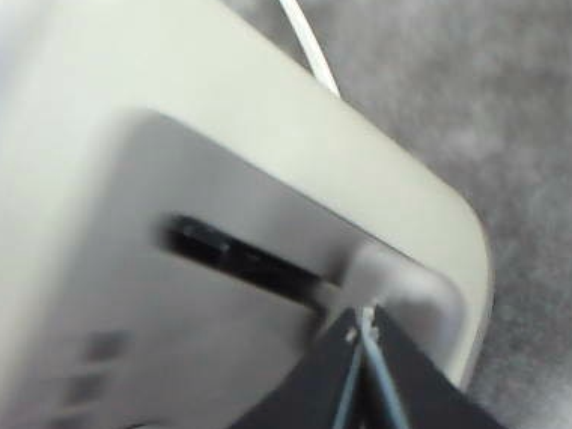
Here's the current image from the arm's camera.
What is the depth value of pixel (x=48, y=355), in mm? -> 111mm
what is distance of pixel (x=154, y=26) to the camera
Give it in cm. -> 11.5cm
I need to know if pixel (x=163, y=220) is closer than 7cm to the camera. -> nope
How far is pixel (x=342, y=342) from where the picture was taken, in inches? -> 4.4in
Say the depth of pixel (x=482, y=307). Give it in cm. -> 19.6cm
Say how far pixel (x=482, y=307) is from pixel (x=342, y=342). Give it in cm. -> 9.7cm
